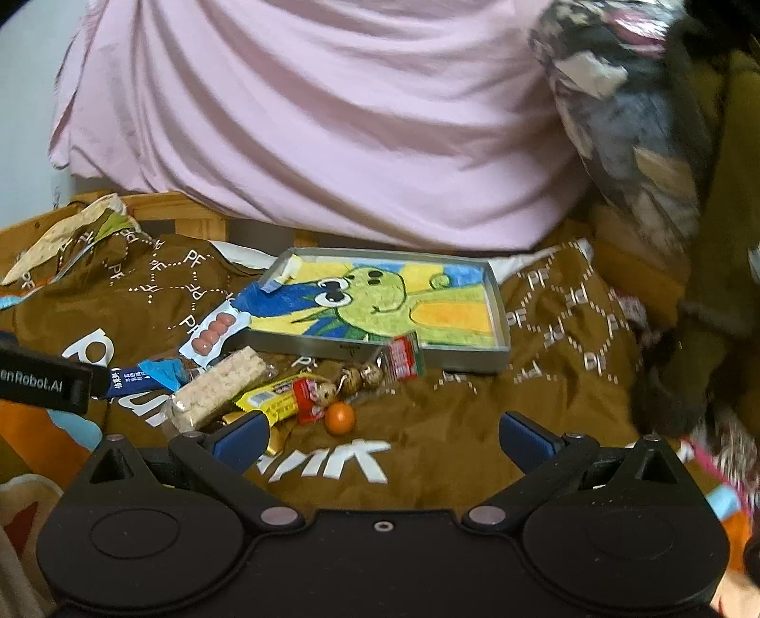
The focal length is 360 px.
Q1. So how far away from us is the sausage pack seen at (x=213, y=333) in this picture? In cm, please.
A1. 38.8 centimeters

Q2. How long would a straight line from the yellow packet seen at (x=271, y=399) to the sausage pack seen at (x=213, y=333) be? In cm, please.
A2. 12.7 centimeters

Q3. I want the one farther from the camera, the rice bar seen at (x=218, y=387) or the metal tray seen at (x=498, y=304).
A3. the metal tray

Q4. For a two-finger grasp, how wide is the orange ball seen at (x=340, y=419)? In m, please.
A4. 0.032 meters

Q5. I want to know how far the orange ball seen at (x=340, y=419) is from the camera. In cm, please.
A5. 33.3 centimeters

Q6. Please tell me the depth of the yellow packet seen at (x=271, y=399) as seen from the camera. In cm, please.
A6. 32.7 centimeters

